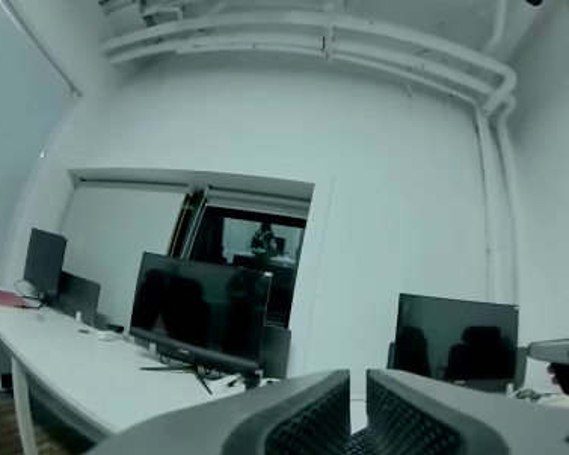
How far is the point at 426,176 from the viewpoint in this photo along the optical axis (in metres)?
1.196

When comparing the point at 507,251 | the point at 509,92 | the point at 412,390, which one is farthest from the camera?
the point at 509,92

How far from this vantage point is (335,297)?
104.9 centimetres

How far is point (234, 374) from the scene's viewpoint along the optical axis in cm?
86.6

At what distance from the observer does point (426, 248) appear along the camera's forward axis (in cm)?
104.8

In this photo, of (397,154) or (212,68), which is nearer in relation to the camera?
(397,154)

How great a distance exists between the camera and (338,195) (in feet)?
4.046

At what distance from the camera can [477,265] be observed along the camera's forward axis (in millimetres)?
959

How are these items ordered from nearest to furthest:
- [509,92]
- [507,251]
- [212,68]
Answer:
[507,251]
[509,92]
[212,68]

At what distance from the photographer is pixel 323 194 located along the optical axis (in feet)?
4.054

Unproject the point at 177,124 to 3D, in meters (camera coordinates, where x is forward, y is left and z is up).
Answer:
(1.637, 0.805, 0.747)

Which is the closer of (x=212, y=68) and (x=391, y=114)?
(x=391, y=114)

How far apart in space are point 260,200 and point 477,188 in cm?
143.2

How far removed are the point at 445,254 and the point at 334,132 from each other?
3.352 ft

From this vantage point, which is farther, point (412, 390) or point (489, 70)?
point (489, 70)

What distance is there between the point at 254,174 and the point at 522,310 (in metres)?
1.748

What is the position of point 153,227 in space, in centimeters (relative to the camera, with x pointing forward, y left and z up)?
(154.1, 89.7, 1.4)

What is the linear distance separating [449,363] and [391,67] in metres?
1.872

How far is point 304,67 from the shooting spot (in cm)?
168.9

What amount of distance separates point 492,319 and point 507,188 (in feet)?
3.265

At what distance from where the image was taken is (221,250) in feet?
5.275

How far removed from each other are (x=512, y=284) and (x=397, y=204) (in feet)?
2.823

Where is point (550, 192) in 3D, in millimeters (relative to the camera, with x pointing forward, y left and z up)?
(726, -1458, 263)
